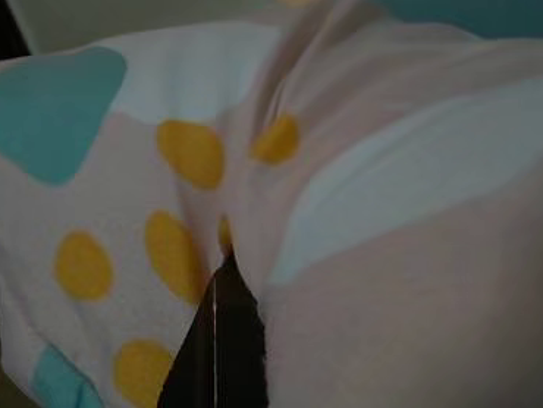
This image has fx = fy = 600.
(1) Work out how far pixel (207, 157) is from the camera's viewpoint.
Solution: 11.7cm
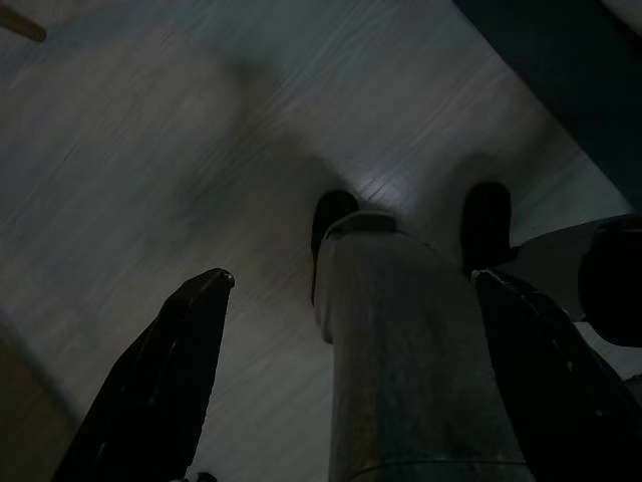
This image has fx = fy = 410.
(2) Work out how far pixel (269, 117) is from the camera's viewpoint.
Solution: 59.2cm
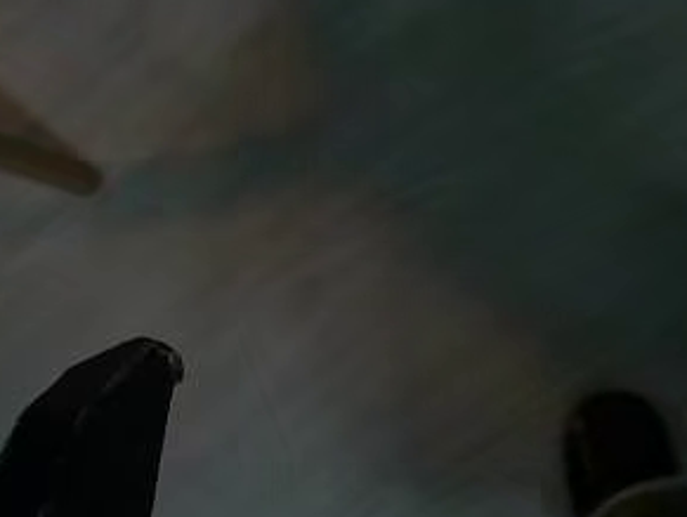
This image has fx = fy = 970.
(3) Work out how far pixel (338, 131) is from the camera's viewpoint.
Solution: 58.4cm
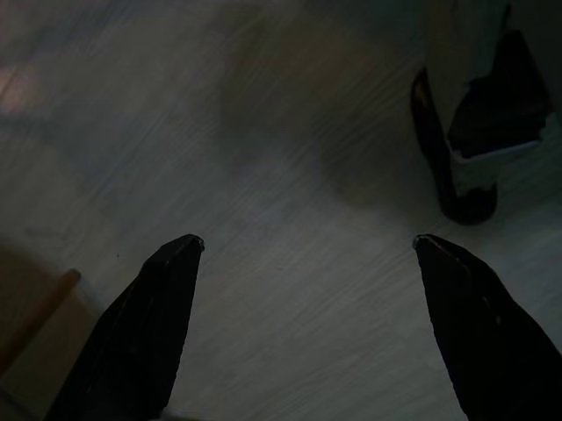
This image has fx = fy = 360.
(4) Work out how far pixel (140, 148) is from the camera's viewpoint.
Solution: 47.6cm
